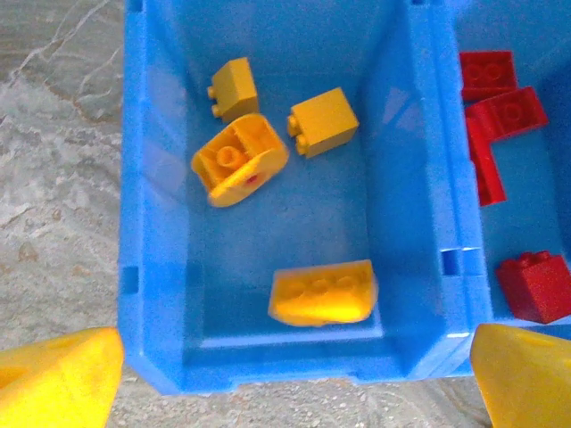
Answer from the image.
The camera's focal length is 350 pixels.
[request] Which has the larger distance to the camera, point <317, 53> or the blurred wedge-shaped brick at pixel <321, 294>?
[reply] Point <317, 53> is deeper.
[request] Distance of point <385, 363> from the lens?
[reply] Somewhere near 20.4 centimetres.
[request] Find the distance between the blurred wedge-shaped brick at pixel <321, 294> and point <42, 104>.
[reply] About 26.7 centimetres, straight-line.
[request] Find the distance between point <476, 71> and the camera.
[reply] Around 26.0 centimetres.
